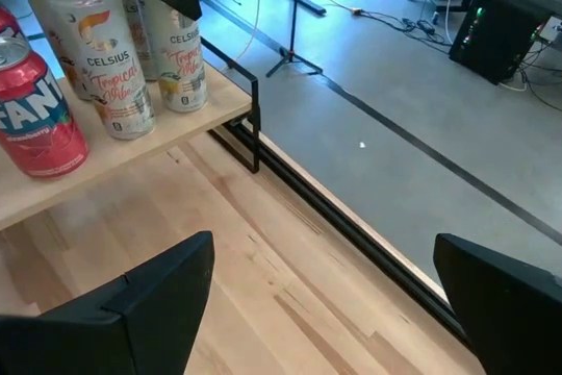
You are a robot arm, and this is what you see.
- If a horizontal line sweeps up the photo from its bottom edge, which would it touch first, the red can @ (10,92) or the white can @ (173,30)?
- the red can
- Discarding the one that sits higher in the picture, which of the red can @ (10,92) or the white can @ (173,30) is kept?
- the red can
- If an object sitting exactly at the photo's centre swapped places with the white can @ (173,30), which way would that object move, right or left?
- left
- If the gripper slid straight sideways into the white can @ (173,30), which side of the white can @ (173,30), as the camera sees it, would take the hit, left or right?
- right
